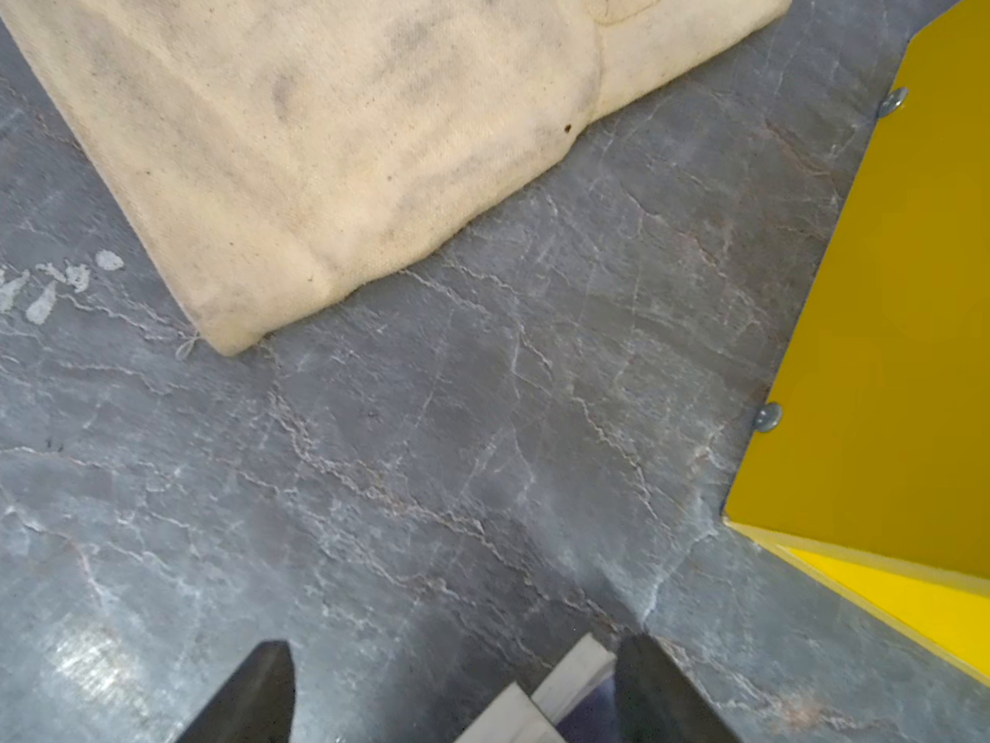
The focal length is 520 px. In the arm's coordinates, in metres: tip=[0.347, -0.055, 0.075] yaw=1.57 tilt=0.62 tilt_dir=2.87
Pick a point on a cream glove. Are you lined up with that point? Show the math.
Cream glove: at (335, 117)
Spot straight below the gripper: (398, 584)
Gap right in the image ≈ -0.021 m
Gap up in the image ≈ 0.133 m
Image right, in the arm's axes = (cos(yaw), sin(yaw)) = (cos(1.57), sin(1.57)) = (0.001, 1.000)
Image up, in the arm's axes = (-sin(yaw), cos(yaw)) = (-1.000, 0.001)
Move = gap right · image right + gap up · image up = -0.021 · (0.001, 1.000) + 0.133 · (-1.000, 0.001) = (-0.133, -0.021) m
Goal = tip + move = (0.347, -0.055) + (-0.133, -0.021) = (0.214, -0.076) m
Distance to move = √((-0.133)² + (-0.021)²) = 0.135 m
Lined up (within 0.02 m)? 0.135 ≥ 0.02, so no
